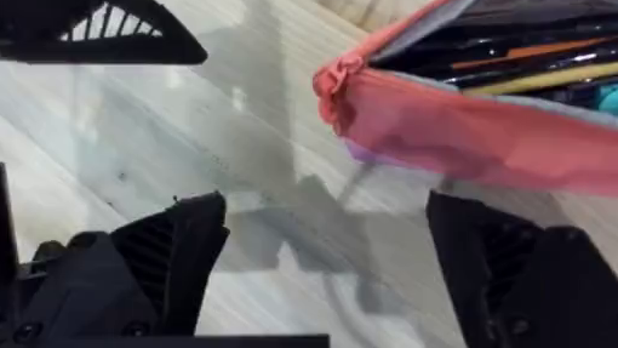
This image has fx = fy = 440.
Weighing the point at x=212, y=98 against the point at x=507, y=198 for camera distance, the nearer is the point at x=507, y=198.
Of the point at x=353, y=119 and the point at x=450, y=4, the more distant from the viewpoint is the point at x=353, y=119.
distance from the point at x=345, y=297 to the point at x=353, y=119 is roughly 14.4 cm
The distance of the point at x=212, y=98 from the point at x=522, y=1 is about 22.5 cm.
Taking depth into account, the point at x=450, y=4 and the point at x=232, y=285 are 25.8 cm apart.
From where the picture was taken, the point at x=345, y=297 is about 32.0 cm away.
